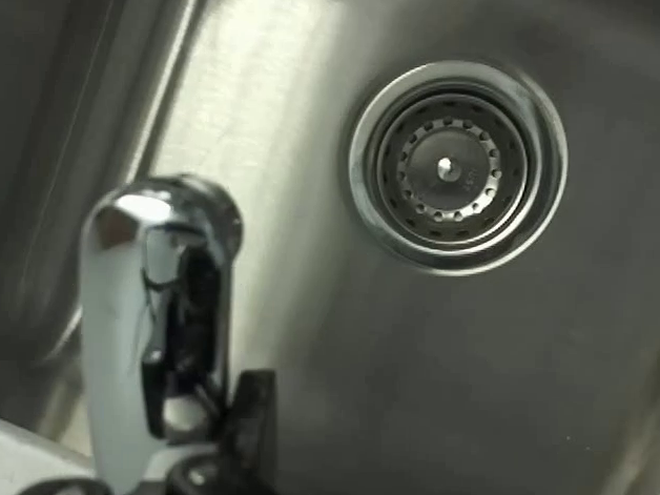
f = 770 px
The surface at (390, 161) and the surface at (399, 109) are 1.1 in apart.
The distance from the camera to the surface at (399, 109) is 16.6 in.
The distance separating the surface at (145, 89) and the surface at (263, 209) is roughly 3.5 in.
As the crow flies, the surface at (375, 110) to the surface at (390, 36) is 1.5 in.
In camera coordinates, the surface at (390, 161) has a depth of 16.9 in.
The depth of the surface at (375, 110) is 16.6 in.
